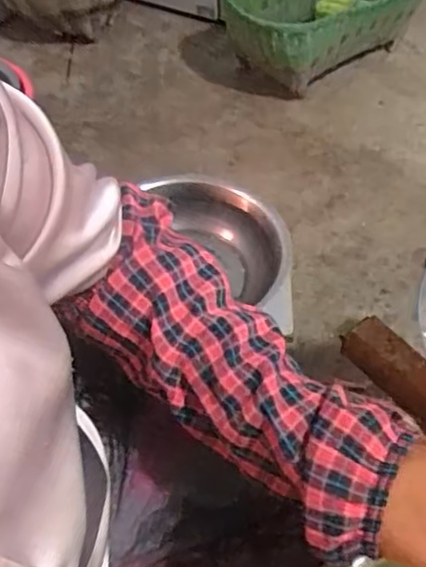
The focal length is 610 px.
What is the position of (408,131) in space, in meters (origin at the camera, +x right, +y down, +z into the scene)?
(0.456, -0.355, 1.392)

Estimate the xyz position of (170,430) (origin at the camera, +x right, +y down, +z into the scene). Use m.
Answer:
(-0.033, 0.116, 0.482)

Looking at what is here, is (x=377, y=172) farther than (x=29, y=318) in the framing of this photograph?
Yes

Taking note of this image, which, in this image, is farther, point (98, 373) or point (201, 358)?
point (98, 373)

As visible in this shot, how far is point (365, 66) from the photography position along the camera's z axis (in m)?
1.505

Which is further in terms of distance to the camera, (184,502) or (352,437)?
(184,502)

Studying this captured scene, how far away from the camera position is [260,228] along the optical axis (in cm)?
87.7

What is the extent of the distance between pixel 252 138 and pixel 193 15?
0.528 metres

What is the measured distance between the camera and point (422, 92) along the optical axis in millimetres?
1497

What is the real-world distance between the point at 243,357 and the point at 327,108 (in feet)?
3.847

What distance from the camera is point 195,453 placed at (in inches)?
18.72

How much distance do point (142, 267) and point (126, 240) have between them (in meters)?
0.027

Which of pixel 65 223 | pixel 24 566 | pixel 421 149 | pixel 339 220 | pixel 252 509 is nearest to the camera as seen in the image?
pixel 24 566

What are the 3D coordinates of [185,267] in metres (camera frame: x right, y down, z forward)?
(-0.018, -0.010, 0.394)

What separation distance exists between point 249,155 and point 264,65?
310 mm

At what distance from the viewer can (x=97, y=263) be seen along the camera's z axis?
1.237 ft

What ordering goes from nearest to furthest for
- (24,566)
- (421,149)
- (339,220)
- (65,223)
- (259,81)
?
(24,566) → (65,223) → (339,220) → (421,149) → (259,81)

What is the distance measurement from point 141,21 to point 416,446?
1.699 m

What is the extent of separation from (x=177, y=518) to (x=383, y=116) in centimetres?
119.5

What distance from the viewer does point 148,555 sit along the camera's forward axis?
483mm

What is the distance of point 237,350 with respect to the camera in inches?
14.62

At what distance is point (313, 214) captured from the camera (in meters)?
1.229

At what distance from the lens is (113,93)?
1498mm
